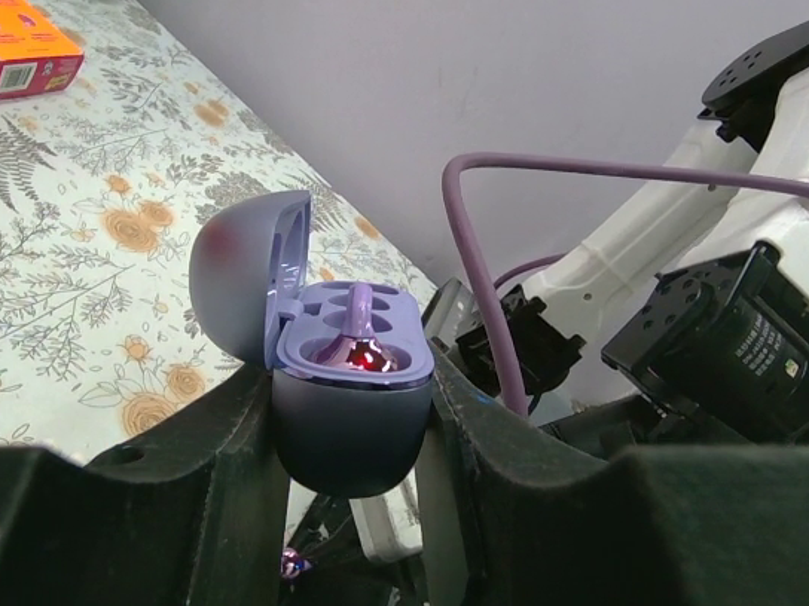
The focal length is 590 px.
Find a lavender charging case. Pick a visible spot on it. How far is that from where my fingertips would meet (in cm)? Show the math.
Where the fingertips would meet: at (353, 349), depth ≈ 14.9 cm
Lavender charging case: at (348, 425), depth ≈ 8.8 cm
Forward = object depth - fingertip depth = 8.8 - 14.9 = -6.1 cm
Right of the fingertips ≈ 0.0 cm
Down from the fingertips ≈ 0.4 cm
Total distance = √(forward² + right² + down²) = √((-6.1)² + 0.0² + 0.4²) = 6.1 cm
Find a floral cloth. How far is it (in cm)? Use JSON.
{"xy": [51, 213], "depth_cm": 41.0}
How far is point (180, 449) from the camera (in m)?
0.08
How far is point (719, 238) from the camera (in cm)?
29.8
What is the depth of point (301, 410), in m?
0.09
